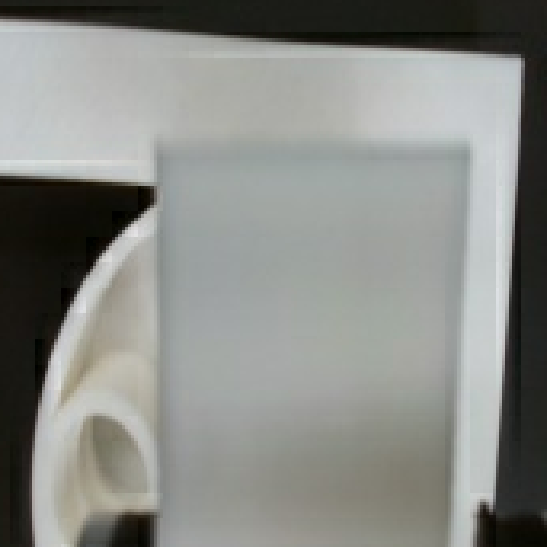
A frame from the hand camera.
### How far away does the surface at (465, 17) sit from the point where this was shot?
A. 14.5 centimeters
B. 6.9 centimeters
A. 14.5 centimeters

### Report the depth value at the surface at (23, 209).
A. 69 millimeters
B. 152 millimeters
B. 152 millimeters

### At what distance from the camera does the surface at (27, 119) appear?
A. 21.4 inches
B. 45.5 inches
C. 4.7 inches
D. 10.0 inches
C. 4.7 inches

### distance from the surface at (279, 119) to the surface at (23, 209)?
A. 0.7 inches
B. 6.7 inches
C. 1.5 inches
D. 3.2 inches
D. 3.2 inches

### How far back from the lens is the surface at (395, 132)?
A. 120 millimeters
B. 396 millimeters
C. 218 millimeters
A. 120 millimeters

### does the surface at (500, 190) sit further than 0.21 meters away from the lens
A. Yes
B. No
B. No

